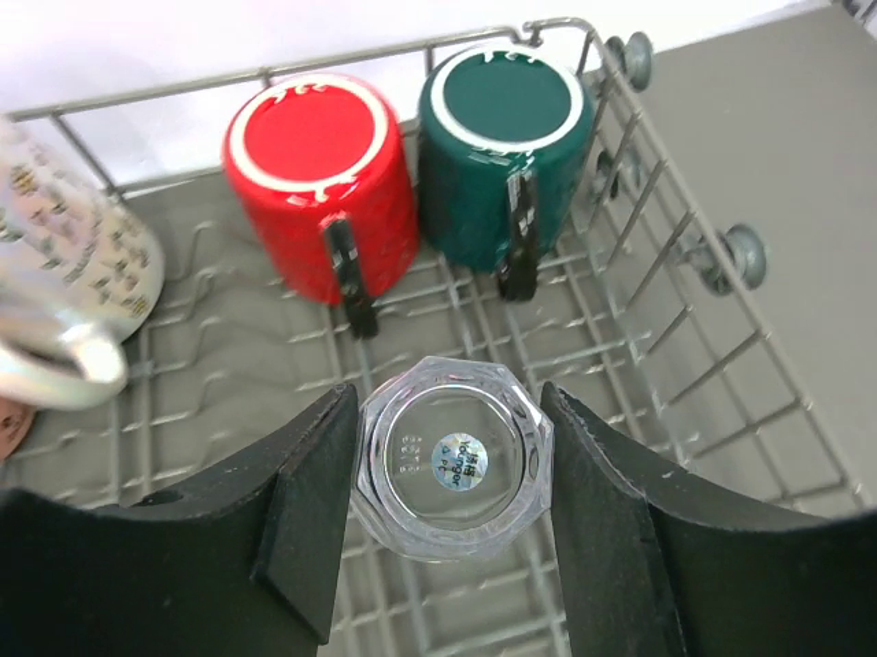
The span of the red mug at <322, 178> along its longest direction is 11.4 centimeters.
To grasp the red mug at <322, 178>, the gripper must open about 7.9 centimeters.
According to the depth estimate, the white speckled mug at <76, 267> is 23.6 centimeters from the camera.
